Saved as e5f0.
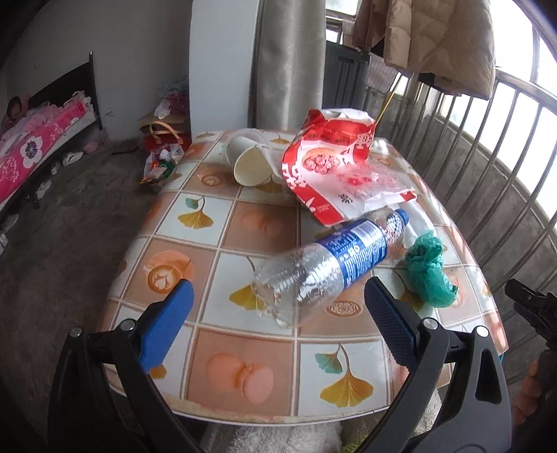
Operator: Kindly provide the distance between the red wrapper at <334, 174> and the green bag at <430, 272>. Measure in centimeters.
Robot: Just about 19.1 centimetres.
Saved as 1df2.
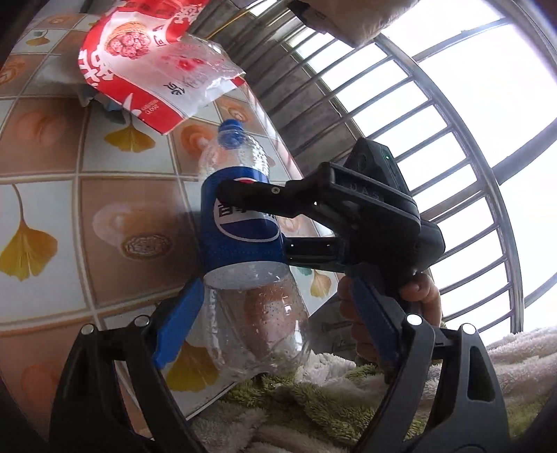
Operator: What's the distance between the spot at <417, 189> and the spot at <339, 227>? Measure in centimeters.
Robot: I'd say 81.1 centimetres.
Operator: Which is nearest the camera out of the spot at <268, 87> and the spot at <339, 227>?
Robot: I'd say the spot at <339, 227>.
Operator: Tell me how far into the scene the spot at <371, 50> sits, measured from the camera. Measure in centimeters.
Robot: 76.1 centimetres or so.
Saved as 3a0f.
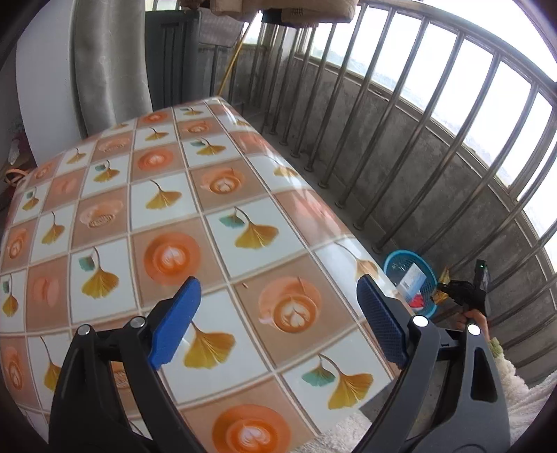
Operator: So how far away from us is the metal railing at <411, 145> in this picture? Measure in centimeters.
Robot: Estimated at 63.6 centimetres.
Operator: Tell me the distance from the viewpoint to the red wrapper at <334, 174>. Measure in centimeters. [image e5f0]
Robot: Roughly 30.2 centimetres from the viewpoint.
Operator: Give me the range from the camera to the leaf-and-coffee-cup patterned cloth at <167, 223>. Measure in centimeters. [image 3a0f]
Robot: Close to 23.1 centimetres.
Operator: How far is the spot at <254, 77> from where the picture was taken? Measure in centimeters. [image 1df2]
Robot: About 117.3 centimetres from the camera.
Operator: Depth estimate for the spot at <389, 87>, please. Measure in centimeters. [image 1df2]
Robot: It's roughly 73.7 centimetres from the lens.
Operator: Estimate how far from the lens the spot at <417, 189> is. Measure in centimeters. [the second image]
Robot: That's 74.5 centimetres.
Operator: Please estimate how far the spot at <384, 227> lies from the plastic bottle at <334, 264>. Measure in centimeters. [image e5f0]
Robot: About 10.1 centimetres apart.
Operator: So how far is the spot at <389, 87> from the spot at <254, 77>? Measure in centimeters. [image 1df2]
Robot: Just about 86.4 centimetres.
